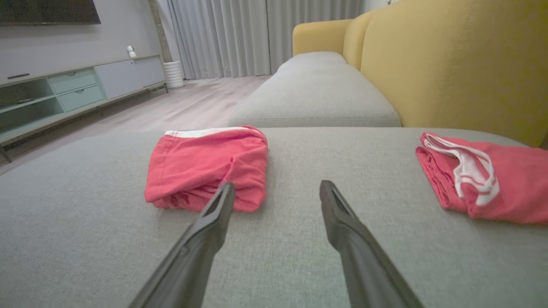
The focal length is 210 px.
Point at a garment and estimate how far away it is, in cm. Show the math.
Location: (202, 158)
Edges: (148, 168), (265, 168)
Size in the image = 265 - 148 = 117 px
Actual size ~ 14.6 cm
Depth = focal length * actual size / size in the image = 210 * 14.6 / 117 = 26.2 cm
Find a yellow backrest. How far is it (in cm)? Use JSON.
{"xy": [454, 62], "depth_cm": 46.6}
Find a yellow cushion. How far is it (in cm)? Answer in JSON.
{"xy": [352, 52], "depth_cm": 166.8}
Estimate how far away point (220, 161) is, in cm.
26.3
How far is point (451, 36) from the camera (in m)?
0.46
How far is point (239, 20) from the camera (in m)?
3.36
